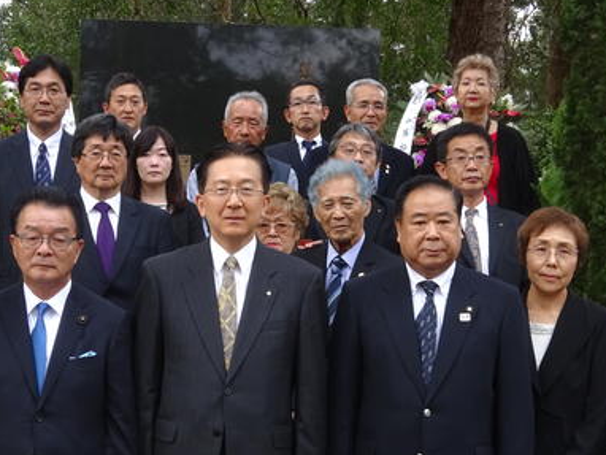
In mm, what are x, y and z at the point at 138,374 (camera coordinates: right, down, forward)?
(-535, 481, 3542)

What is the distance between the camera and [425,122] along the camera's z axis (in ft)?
22.3

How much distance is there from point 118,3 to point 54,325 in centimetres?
1492

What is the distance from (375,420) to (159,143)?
1829 millimetres

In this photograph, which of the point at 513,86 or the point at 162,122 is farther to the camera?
the point at 513,86

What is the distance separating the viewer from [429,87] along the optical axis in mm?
7094

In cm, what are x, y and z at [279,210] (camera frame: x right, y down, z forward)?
(-9, -7, 448)

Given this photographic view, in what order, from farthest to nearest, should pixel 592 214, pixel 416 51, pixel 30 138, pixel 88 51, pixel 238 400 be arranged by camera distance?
pixel 416 51 → pixel 88 51 → pixel 592 214 → pixel 30 138 → pixel 238 400

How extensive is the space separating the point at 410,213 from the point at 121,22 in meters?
4.79

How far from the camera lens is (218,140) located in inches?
325

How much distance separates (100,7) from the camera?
58.8 feet

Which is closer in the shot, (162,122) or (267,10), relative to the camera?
(162,122)

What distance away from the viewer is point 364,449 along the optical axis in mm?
3641

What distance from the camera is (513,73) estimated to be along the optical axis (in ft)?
64.4

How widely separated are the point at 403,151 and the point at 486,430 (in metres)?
2.76

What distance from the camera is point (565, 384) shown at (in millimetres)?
3945

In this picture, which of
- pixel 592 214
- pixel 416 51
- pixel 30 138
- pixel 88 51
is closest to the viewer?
pixel 30 138

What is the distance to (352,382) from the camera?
3.66 m

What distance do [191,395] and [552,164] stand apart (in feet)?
13.0

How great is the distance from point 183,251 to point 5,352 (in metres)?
0.67

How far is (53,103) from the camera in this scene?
15.8 feet

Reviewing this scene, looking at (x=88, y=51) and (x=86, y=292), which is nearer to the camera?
(x=86, y=292)

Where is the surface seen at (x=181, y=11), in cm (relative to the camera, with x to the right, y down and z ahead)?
(-202, -358, 1829)
